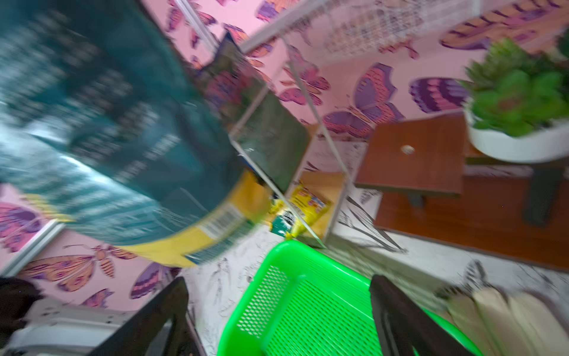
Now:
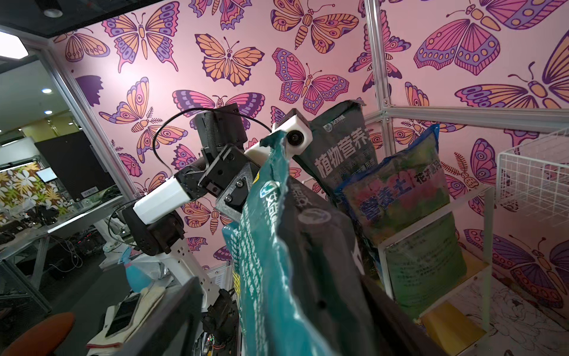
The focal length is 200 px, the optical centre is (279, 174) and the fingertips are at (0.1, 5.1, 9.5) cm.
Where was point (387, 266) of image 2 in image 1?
[245, 152]
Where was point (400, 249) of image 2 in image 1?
[247, 135]
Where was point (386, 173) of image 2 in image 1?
[203, 81]
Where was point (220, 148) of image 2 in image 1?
out of view
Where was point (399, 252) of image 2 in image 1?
[247, 137]
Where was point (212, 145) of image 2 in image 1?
out of view
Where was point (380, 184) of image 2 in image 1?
[206, 93]
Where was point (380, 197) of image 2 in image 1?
[212, 104]
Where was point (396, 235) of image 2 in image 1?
[237, 124]
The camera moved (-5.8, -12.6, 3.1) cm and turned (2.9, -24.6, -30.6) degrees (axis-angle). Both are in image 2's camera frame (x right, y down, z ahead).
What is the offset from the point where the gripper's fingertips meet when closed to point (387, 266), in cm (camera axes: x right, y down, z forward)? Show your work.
Match in image 1: (245, 152)
Lens distortion: small, but non-square pixels can throw off triangulation
Depth by eye ≈ 28.4 cm
Right of the camera ≈ 15.4 cm
Down from the camera ≈ 12.2 cm
From the fingertips = (right, down, depth) - fingertips = (15.4, 12.2, 28.4) - (0.1, 5.1, 9.5) = (15.3, 7.1, 18.9) cm
Would the fingertips close on that exact spot? no
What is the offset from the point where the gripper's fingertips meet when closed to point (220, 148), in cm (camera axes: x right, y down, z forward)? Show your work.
Match in image 1: out of view, so can't triangulate
Depth by eye ≈ 29.0 cm
Right of the camera ≈ -8.6 cm
Down from the camera ≈ -3.5 cm
From the fingertips = (right, down, depth) - fingertips = (-8.6, -3.5, 29.0) - (0.1, 5.1, 9.5) = (-8.7, -8.6, 19.5) cm
Would the fingertips close on that exact spot? no
